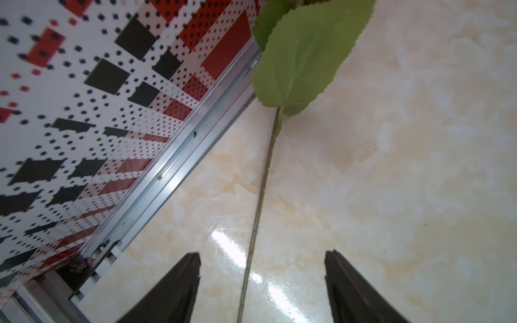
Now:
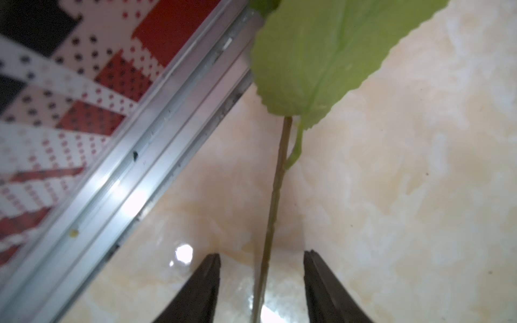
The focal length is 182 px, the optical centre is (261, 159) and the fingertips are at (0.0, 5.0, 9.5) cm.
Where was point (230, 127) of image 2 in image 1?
[248, 114]
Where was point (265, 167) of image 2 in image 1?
[265, 137]
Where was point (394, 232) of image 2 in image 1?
[348, 186]
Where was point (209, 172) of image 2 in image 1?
[235, 139]
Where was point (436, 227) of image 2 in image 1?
[380, 186]
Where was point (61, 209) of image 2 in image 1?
[154, 161]
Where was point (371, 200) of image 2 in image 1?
[333, 163]
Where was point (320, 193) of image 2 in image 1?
[299, 156]
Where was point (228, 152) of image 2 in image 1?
[246, 128]
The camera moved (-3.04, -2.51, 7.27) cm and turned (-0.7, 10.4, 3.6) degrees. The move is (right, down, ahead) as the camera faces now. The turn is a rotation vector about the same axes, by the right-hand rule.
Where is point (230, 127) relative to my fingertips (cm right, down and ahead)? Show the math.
In image 1: (248, 114)
Lens distortion: small
Corrected for the turn = (248, 114) rotated by (0.7, -10.4, -3.6) degrees = (211, 112)
Parallax in x = 211 - 230 = -19 px
Pixels from centre = 211 - 261 = -50 px
Depth = (focal length * move right - pixels from centre * move ahead) / parallax = (182 * (-3.04) - (-50) * 7.27) / (-19) = (-553.28 - (-363.5)) / (-19) = -189.78 / (-19) = 10.0 cm
Right of the camera ≈ -1.7 cm
Down from the camera ≈ -1.6 cm
From the fingertips = (right, down, depth) - fingertips = (-1.7, -1.6, 10.0) - (0.0, 5.0, 9.5) = (-1.7, -6.6, 0.5) cm
If I closed now, would that point be between the fingertips? no
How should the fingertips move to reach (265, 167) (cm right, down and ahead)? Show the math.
In image 1: (265, 137)
Lens distortion: small
Corrected for the turn = (265, 137) rotated by (0.7, -10.4, -3.6) degrees = (230, 135)
Parallax in x = 230 - 265 = -35 px
Pixels from centre = 230 - 261 = -31 px
Depth = (focal length * move right - pixels from centre * move ahead) / parallax = (182 * (-3.04) - (-31) * 7.27) / (-35) = (-553.28 - (-225.37)) / (-35) = -327.91 / (-35) = 9.4 cm
Right of the camera = (x - centre x) * depth / focal length = (265 - 261) * 9.4 / 182 = 0.2 cm
Down from the camera = (y - centre y) * depth / focal length = (167 - 159) * 9.4 / 182 = 0.4 cm
From the fingertips = (right, down, depth) - fingertips = (0.2, 0.4, 9.4) - (0.0, 5.0, 9.5) = (0.2, -4.6, -0.1) cm
If I closed now, would that point be between the fingertips? no
